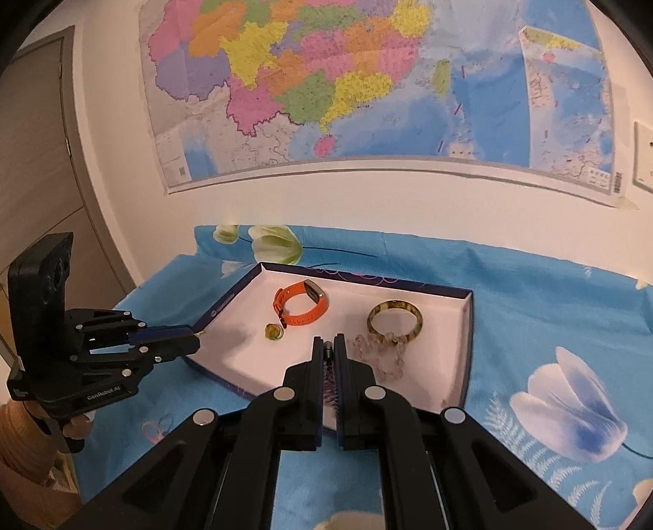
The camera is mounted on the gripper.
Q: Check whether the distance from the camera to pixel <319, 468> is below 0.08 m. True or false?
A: False.
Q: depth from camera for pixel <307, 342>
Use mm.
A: 274 mm.
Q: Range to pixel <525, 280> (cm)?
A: 26.6 cm.
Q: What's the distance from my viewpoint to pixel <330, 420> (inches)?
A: 7.5 in.
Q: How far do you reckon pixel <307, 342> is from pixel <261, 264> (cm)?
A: 16.2 cm.
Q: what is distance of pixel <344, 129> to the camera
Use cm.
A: 31.6 cm.
